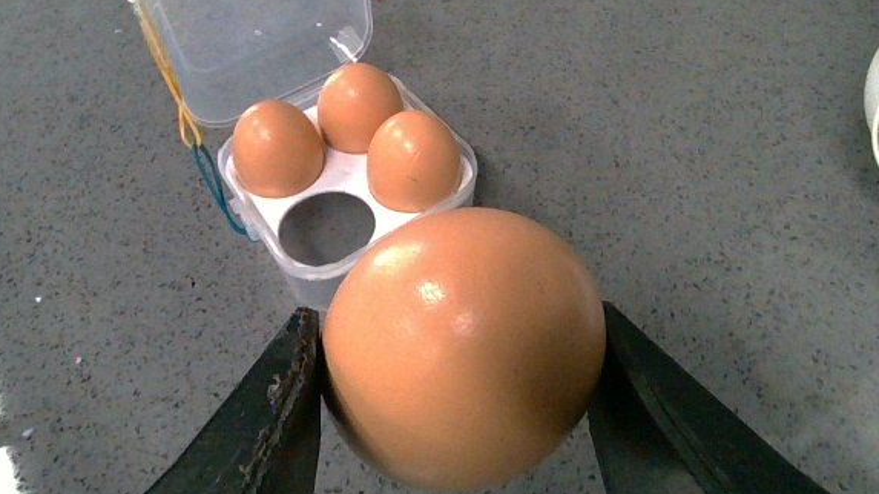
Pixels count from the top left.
<question>What width must the gripper clear to close on the egg at (465,330) in inches?</question>
<answer>1.5</answer>
<question>What's the depth of the egg at (465,330) in this frame in inches?</question>
<answer>3.0</answer>
